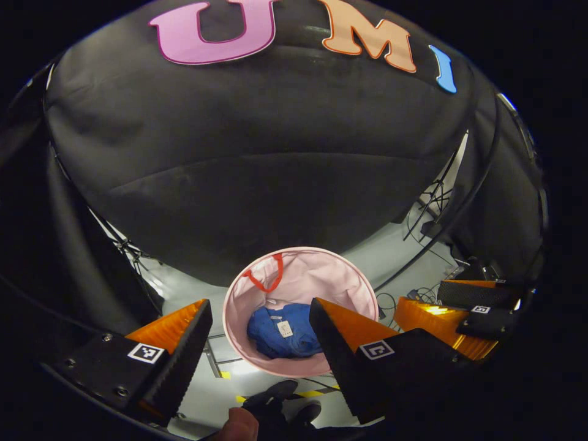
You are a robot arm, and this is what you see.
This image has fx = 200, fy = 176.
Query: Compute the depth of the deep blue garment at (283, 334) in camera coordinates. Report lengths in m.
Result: 0.597 meters.
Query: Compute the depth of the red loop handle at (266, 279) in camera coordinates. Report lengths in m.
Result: 0.507 meters.
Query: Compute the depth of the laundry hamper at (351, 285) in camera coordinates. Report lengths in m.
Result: 0.492 meters.
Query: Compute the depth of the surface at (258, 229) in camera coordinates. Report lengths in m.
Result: 0.632 meters.
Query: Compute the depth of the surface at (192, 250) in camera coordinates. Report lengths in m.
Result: 0.597 meters.
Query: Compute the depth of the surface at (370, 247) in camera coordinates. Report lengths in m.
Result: 1.064 meters.
